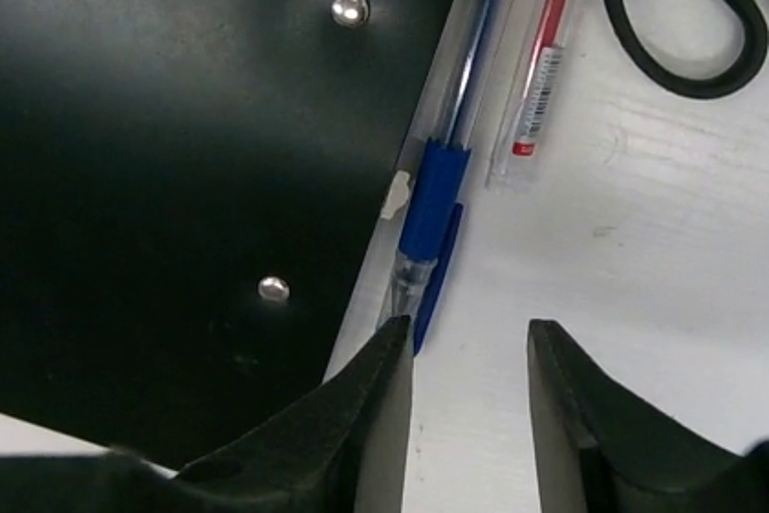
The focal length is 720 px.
- To get the black clipboard at x=121, y=57 to the horizontal middle of the wrist-camera image, which way does it need to be moved sideways?
- right
- To place the blue pen at x=469, y=94 at the black clipboard at x=121, y=57, which direction across the image would it travel, left or right?
- left
